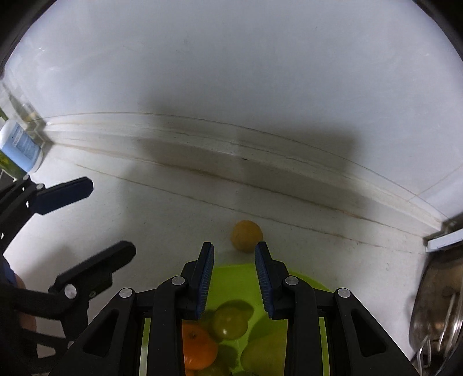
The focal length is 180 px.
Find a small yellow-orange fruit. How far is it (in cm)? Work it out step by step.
Location: (246, 236)
Edge pixels: (236, 249), (255, 223)
Size in the image = sqrt((255 - 236)**2 + (249 - 223)**2) = 32 px
Physical size ~ 2.7 cm
Distance from the camera = focal length * physical size / size in the image = 180 * 2.7 / 32 = 15.2 cm
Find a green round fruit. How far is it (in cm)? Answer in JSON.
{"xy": [230, 322], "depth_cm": 11.0}
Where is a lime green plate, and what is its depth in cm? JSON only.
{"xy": [231, 278], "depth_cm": 12.8}
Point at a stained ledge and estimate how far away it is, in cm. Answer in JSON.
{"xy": [202, 150], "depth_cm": 14.3}
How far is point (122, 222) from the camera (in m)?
0.158
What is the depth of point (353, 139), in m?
0.100
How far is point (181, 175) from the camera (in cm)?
17.8
